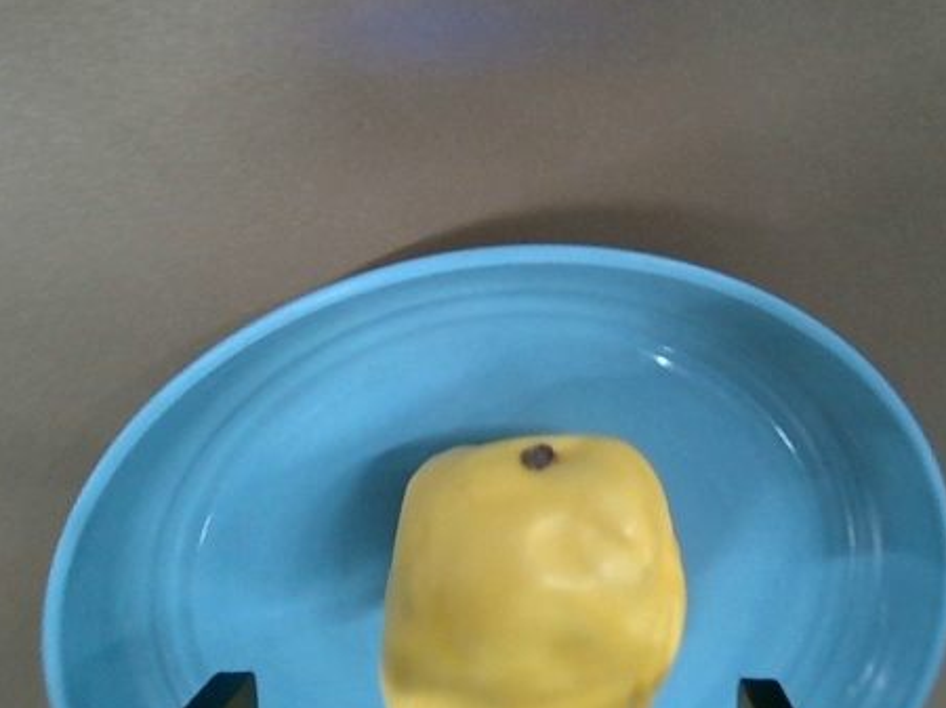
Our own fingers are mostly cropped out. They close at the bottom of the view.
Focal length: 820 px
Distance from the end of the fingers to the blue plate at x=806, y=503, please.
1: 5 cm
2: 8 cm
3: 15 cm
2
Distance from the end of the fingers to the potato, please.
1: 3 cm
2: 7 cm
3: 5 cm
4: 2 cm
1
